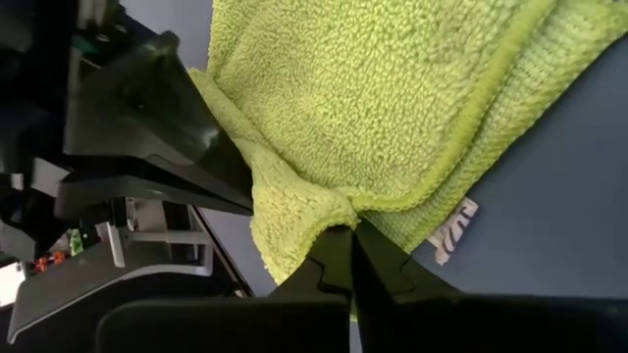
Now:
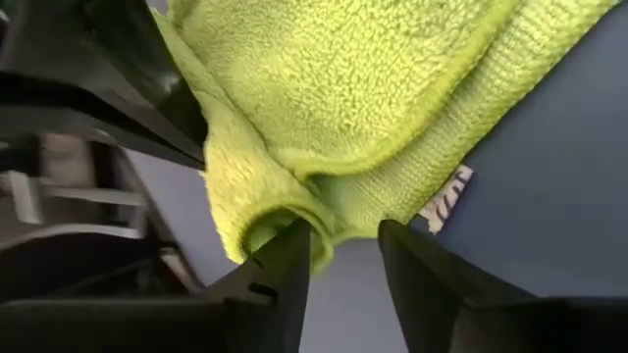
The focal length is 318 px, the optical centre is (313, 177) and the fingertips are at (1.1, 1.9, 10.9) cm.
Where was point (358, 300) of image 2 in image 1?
out of view
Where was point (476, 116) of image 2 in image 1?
[481, 149]
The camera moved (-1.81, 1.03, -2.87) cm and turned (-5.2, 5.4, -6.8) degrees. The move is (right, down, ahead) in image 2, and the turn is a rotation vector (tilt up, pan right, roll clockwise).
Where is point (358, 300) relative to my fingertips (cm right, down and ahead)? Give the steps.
In image 1: out of view, so can't triangulate
Estimated depth ~ 14.0 cm
Right of the camera = (x - centre x) * depth / focal length = (358 - 313) * 14.0 / 318 = 2.0 cm
Down from the camera = (y - centre y) * depth / focal length = (300 - 177) * 14.0 / 318 = 5.4 cm
Offset = (right, down, depth) - fingertips = (2.0, 5.4, 14.0) - (1.1, 1.9, 10.9) = (0.9, 3.5, 3.1) cm
If I closed now, would that point be between the fingertips? no
